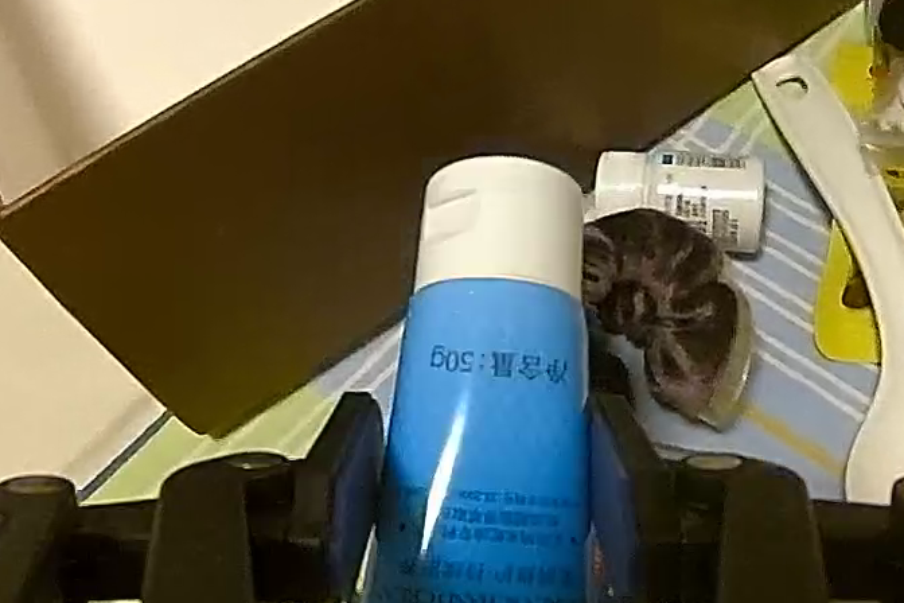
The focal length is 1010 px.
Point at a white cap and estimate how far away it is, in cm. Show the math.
Pixel: (494, 217)
Edges: (421, 220), (581, 231)
Apparent size = √((581 − 421)² + (231 − 220)²) = 160 px
True size ≈ 2.5 cm
Distance = focal length × true size / apparent size = 1010 × 2.5 / 160 = 15.8 cm
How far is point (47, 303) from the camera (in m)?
0.30
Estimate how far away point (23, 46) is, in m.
0.36
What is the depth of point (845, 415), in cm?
25.2
